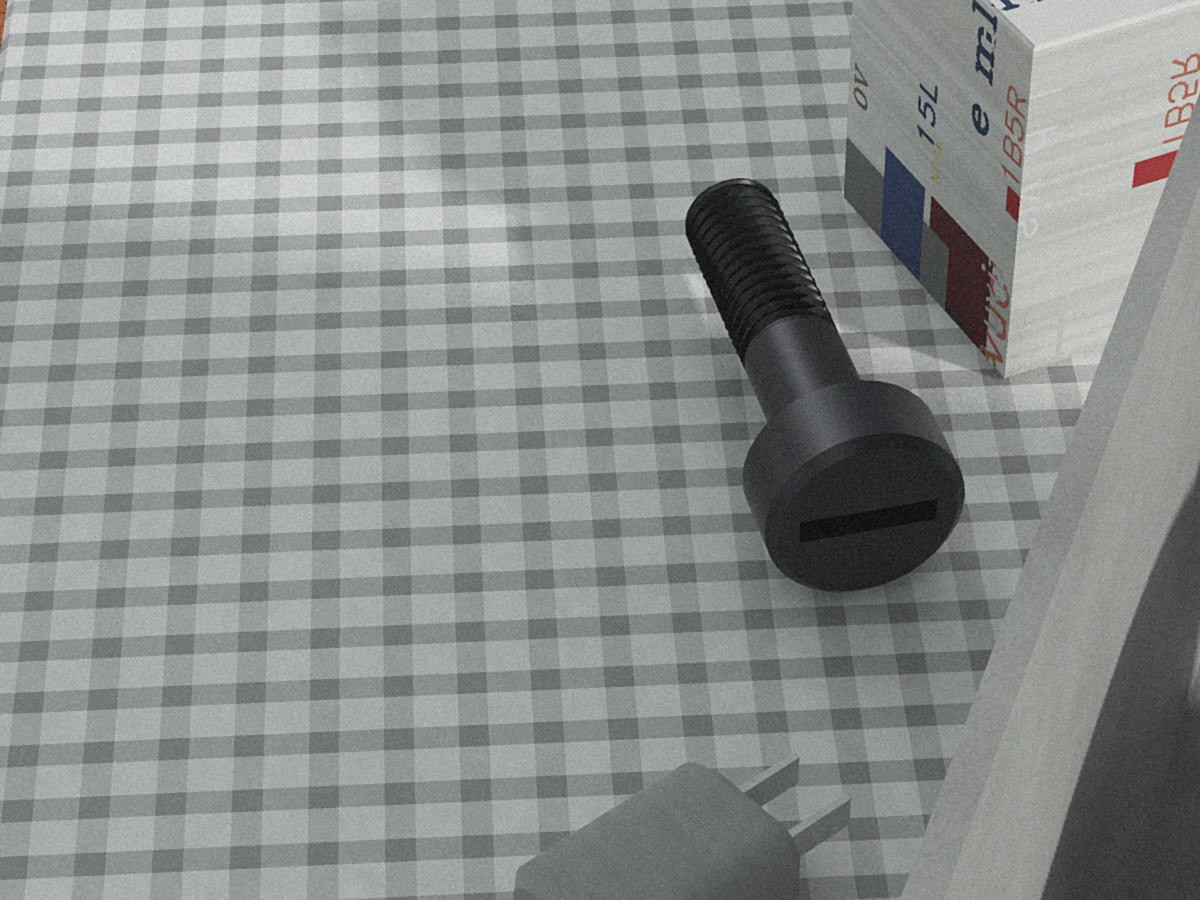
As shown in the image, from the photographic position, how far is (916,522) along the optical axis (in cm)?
62.6

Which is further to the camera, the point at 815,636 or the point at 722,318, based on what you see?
the point at 722,318

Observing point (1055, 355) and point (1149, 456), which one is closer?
point (1149, 456)

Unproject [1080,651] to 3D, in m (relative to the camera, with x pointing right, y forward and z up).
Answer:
(0.060, 0.427, -0.025)

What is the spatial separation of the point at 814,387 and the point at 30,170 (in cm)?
19.7

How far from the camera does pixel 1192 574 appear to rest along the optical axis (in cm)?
56.3

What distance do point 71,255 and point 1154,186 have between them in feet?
0.732

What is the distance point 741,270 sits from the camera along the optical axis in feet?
2.187

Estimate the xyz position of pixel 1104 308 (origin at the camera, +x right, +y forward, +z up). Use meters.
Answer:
(0.100, 0.682, 0.028)

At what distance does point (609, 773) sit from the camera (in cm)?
60.2

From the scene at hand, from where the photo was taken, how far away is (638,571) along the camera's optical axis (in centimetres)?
64.1

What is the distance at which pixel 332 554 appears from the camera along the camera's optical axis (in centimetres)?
64.6

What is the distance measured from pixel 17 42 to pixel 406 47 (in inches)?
3.46

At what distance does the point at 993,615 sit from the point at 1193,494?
0.103 metres

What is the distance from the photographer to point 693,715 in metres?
0.613

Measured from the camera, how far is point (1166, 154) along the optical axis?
0.663 metres

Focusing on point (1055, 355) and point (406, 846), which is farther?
point (1055, 355)
